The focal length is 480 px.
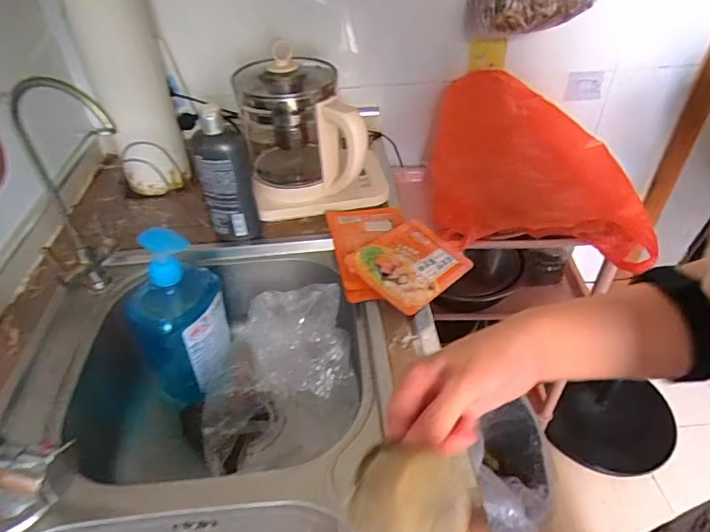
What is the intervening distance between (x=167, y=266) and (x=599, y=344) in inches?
17.89

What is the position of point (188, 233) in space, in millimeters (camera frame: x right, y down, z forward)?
(-270, -53, 768)

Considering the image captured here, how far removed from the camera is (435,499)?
26.9cm

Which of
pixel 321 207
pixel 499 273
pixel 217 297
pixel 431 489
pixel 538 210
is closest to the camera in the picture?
pixel 431 489

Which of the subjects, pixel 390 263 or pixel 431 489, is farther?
pixel 390 263

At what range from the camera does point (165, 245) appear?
51.7 cm

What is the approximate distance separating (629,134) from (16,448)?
119.3cm

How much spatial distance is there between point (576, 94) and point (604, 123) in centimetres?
10.7

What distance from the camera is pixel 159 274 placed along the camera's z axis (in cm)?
55.3

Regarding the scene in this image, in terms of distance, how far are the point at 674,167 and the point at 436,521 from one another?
3.814ft

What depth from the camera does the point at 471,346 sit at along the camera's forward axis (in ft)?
1.091

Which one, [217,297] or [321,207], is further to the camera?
[321,207]

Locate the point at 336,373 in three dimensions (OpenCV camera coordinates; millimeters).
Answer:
(-22, 130, 579)

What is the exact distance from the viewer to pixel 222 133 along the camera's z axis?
625 mm

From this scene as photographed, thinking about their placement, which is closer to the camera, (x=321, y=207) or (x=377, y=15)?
(x=321, y=207)

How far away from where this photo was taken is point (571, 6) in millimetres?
752

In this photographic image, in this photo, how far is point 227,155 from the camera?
62.8 centimetres

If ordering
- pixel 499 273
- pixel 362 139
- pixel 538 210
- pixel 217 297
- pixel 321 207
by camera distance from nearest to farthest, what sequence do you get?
1. pixel 217 297
2. pixel 362 139
3. pixel 321 207
4. pixel 538 210
5. pixel 499 273

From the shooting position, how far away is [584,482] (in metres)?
1.202

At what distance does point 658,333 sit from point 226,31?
1048 mm

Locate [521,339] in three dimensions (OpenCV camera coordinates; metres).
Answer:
(0.116, 0.051, 0.333)

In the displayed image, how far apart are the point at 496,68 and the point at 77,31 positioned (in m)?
0.716

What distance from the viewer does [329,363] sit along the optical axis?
589mm
